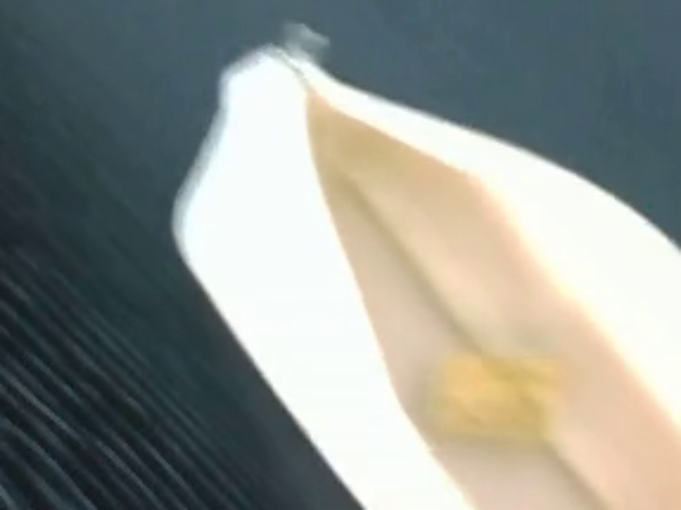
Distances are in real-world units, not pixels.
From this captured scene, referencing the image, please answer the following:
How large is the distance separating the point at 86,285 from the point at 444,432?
0.116 metres

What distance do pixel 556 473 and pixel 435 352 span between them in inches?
2.01

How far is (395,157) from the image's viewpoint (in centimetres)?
44.9

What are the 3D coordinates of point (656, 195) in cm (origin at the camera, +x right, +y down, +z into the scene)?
(10.1, -1.9, 45.7)

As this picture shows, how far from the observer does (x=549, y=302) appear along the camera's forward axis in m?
0.442

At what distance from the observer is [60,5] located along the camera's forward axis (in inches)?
17.99

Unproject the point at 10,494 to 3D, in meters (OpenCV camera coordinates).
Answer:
(-0.094, 0.069, 0.415)

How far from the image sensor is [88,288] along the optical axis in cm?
43.3

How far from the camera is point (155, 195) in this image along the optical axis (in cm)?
44.3

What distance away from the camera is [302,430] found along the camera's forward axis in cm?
42.7

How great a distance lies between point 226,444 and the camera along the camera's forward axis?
1.391ft

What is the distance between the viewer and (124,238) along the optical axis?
0.438 metres

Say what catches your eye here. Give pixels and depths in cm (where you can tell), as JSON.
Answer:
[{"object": "pencil case", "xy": [319, 366]}, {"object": "small yellow-tan eraser", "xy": [492, 397], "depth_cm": 43.4}]

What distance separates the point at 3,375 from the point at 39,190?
0.190 ft

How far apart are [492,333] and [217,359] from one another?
0.277 feet
